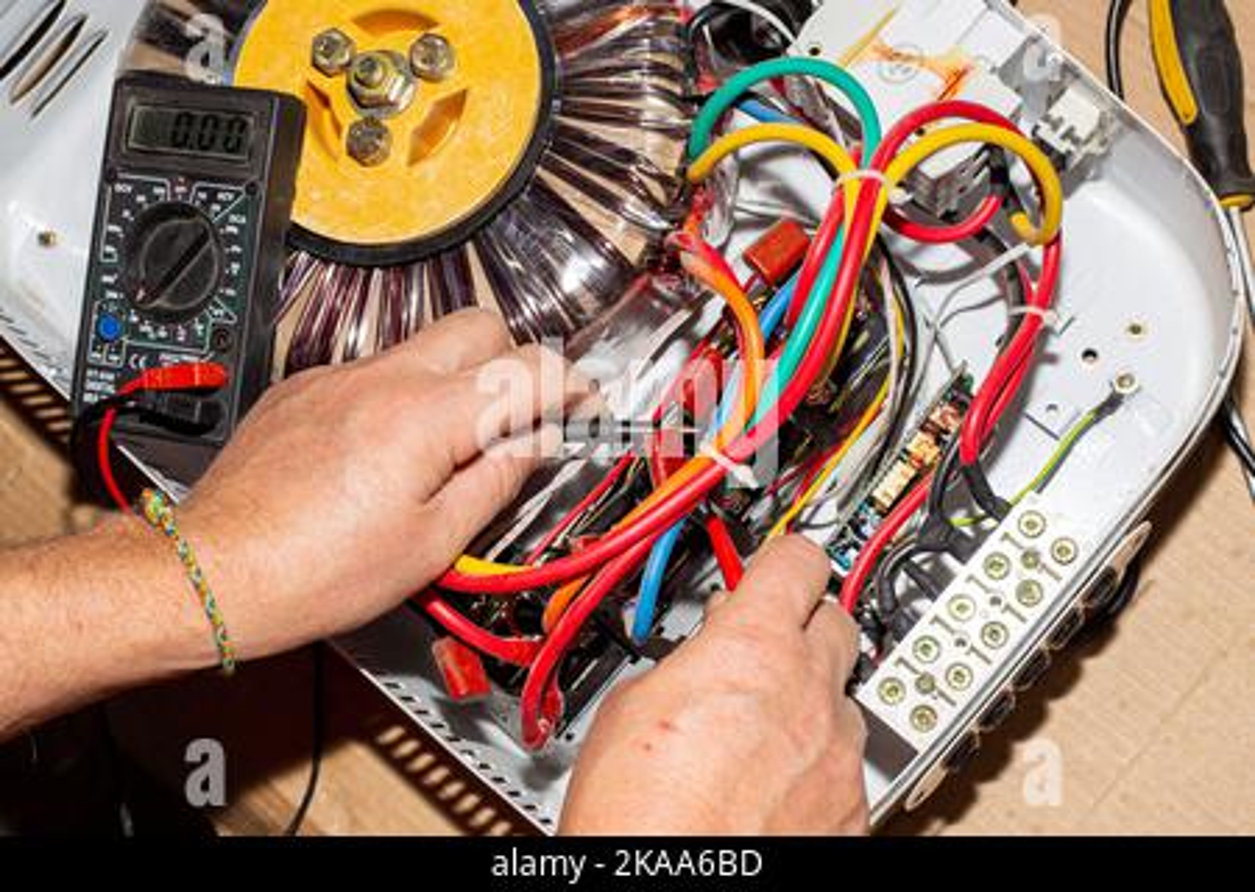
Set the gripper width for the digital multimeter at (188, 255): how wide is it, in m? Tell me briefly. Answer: A grasp on the digital multimeter at (188, 255) requires a jaw opening of about 0.061 meters.
